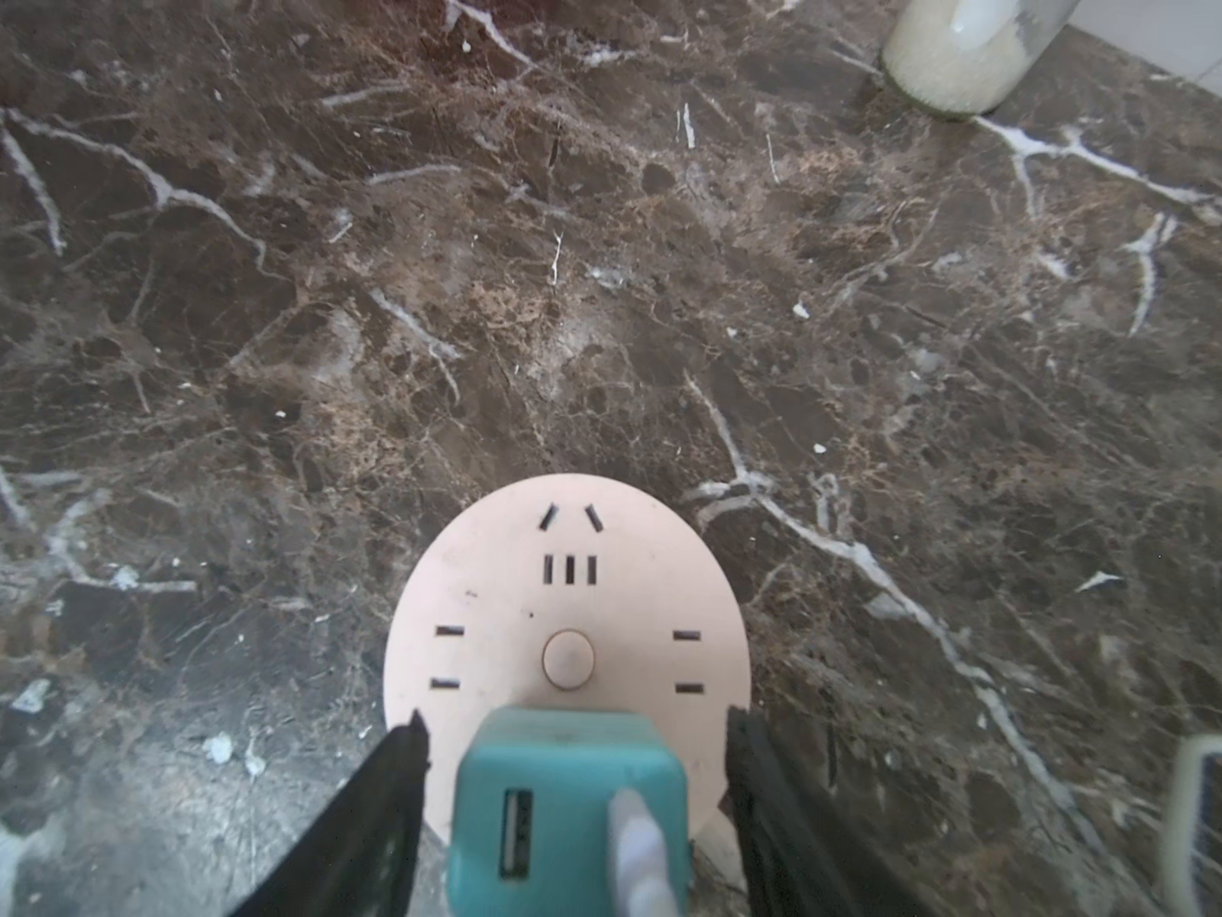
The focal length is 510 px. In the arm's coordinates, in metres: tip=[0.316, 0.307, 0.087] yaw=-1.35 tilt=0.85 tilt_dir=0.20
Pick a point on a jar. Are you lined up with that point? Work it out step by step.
Jar: pixel (958, 52)
Where the gripper would land if it went straight down: (580, 748)
Offset right in the image ≈ 0.170 m
Offset up in the image ≈ 0.256 m
Image right, in the arm's axes = (cos(yaw), sin(yaw)) = (cos(-1.35), sin(-1.35)) = (0.219, -0.976)
Image up, in the arm's axes = (-sin(yaw), cos(yaw)) = (0.976, 0.219)
Move = offset right × image right + offset up × image up = 0.170 × (0.219, -0.976) + 0.256 × (0.976, 0.219) = (0.287, -0.110) m
Target = tip + move = (0.316, 0.307) + (0.287, -0.110) = (0.603, 0.197) m
Distance to move = √(0.287² + (-0.110)²) = 0.307 m
Lined up (within 0.02 m)? 0.307 ≥ 0.02, so no
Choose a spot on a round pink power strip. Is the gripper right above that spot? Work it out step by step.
Round pink power strip: pixel (567, 603)
Where the gripper would land if it went straight down: (580, 748)
Offset right in the image ≈ -0.002 m
Offset up in the image ≈ 0.030 m
Image right, in the arm's axes = (cos(yaw), sin(yaw)) = (cos(-1.35), sin(-1.35)) = (0.219, -0.976)
Image up, in the arm's axes = (-sin(yaw), cos(yaw)) = (0.976, 0.219)
Move = offset right × image right + offset up × image up = -0.002 × (0.219, -0.976) + 0.030 × (0.976, 0.219) = (0.029, 0.009) m
Target = tip + move = (0.316, 0.307) + (0.029, 0.009) = (0.345, 0.316) m
Distance to move = √(0.029² + 0.009²) = 0.030 m
Lined up (within 0.02 m)? 0.030 ≥ 0.02, so no
